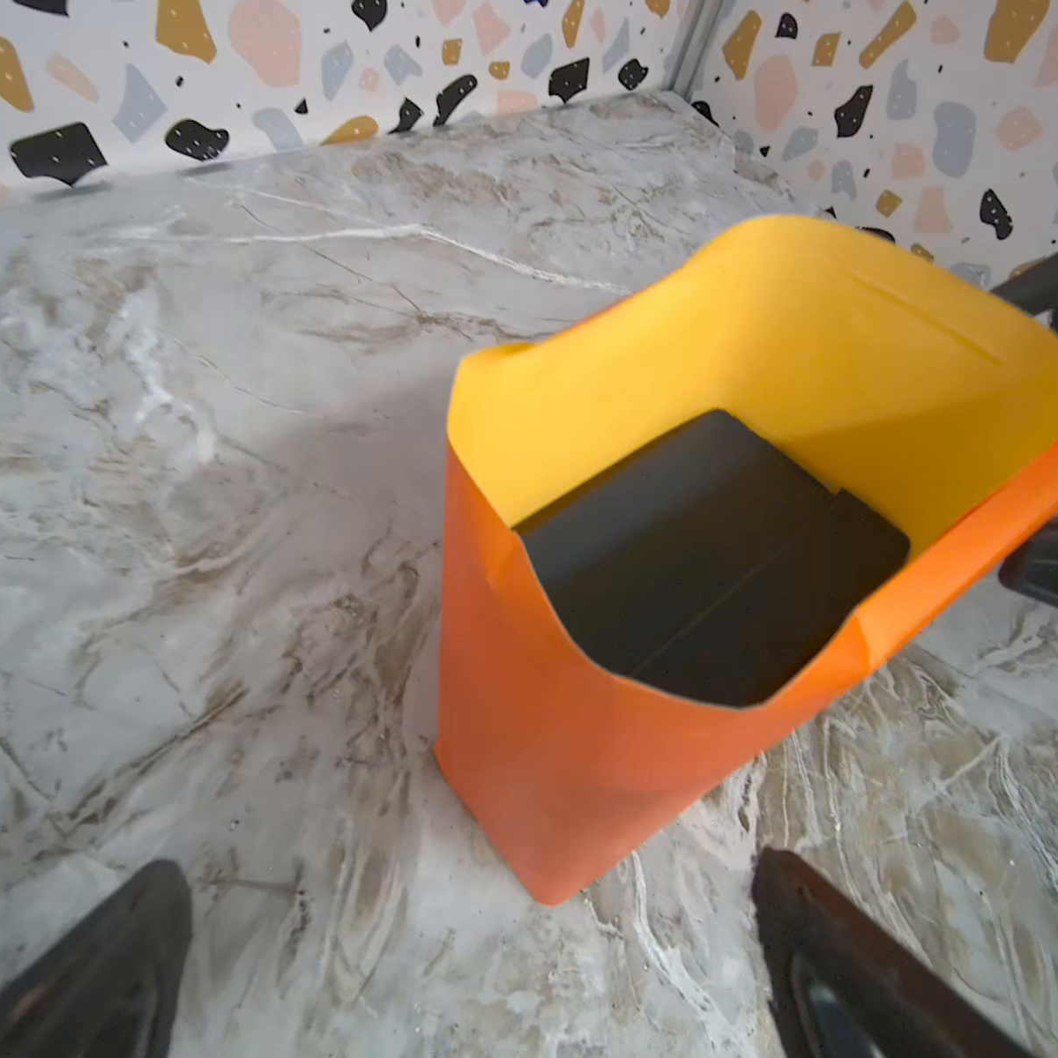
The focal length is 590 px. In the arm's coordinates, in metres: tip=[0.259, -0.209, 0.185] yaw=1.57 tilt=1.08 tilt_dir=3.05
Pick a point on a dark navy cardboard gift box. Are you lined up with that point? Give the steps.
Dark navy cardboard gift box: pixel (711, 559)
Going straight down, the gripper lands at: (402, 945)
Error right in the picture ≈ 0.076 m
Error up in the picture ≈ 0.085 m
Picture right, in the arm's axes = (cos(yaw), sin(yaw)) = (cos(1.57), sin(1.57)) = (0.001, 1.000)
Picture up, in the arm's axes = (-sin(yaw), cos(yaw)) = (-1.000, 0.001)
Move = error right × picture right + error up × picture up = 0.076 × (0.001, 1.000) + 0.085 × (-1.000, 0.001) = (-0.085, 0.076) m
Goal = tip + move = (0.259, -0.209) + (-0.085, 0.076) = (0.174, -0.133) m
Distance to move = √((-0.085)² + 0.076²) = 0.114 m
Lined up (within 0.02 m)? 0.114 ≥ 0.02, so no
